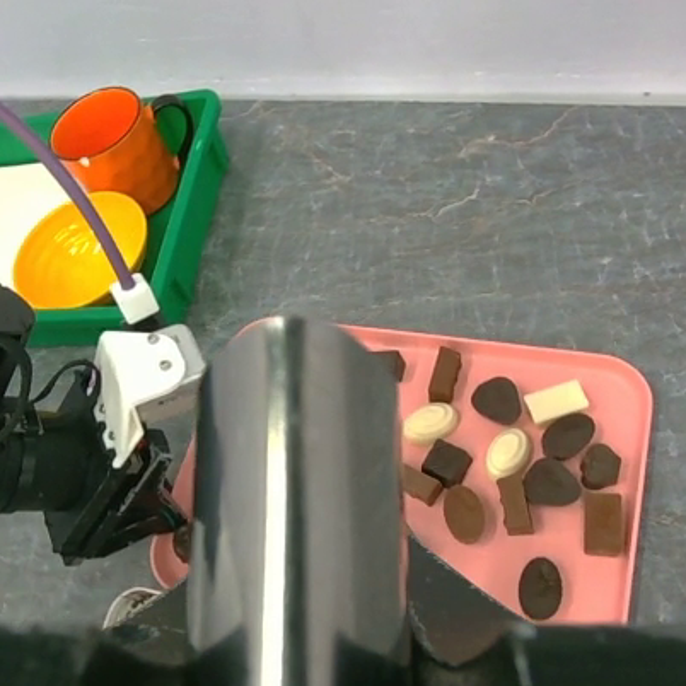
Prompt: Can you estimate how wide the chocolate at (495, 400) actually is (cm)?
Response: That'd be about 3.3 cm.

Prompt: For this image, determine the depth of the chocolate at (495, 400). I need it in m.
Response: Looks like 0.441 m.

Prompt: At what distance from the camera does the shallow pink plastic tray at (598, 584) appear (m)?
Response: It's 0.390 m away.

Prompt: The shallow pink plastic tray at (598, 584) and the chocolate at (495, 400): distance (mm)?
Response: That's roughly 130 mm.

